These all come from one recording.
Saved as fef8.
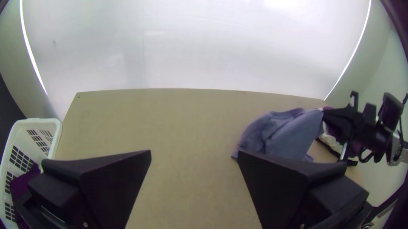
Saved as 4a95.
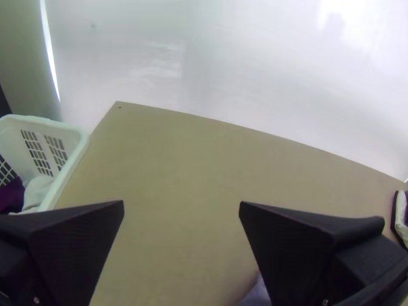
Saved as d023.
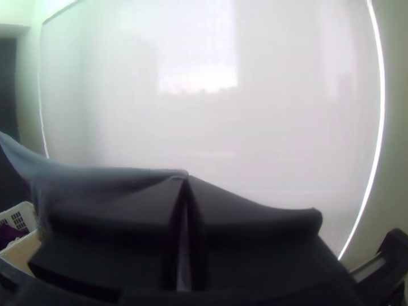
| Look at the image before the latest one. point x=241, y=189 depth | 0.357 m |
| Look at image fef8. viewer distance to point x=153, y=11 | 0.357 m |
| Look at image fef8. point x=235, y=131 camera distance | 0.385 m |
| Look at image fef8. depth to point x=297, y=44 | 0.476 m |
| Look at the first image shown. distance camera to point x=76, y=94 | 0.400 m |
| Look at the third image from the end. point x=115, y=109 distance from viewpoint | 0.380 m |
